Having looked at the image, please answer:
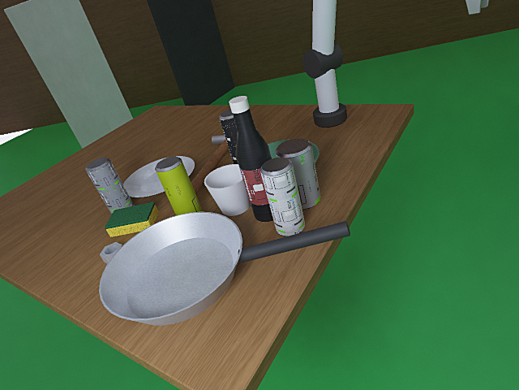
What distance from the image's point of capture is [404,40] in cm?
349.7

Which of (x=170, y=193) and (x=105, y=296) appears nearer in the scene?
(x=105, y=296)

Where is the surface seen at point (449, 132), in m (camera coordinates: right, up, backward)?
(1.124, 0.367, -2.107)

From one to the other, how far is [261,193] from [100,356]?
45.05 inches

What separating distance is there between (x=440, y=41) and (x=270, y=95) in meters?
1.745

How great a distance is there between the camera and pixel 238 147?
607 millimetres

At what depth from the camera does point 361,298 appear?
1310 mm

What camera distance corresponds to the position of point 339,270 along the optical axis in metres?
1.442

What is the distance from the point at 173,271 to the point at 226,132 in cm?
35.6

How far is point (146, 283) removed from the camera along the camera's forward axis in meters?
0.606

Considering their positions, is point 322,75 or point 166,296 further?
point 322,75

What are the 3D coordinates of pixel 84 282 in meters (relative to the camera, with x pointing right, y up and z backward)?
(-0.321, -0.160, -0.655)

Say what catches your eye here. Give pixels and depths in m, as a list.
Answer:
- pan (187, 266): 0.619 m

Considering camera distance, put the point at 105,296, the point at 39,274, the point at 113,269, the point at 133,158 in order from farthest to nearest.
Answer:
the point at 133,158 → the point at 39,274 → the point at 113,269 → the point at 105,296

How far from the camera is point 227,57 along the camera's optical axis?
148.52 inches

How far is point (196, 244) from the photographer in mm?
661

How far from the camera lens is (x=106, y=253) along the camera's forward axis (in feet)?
2.262

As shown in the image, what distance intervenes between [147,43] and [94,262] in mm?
3637
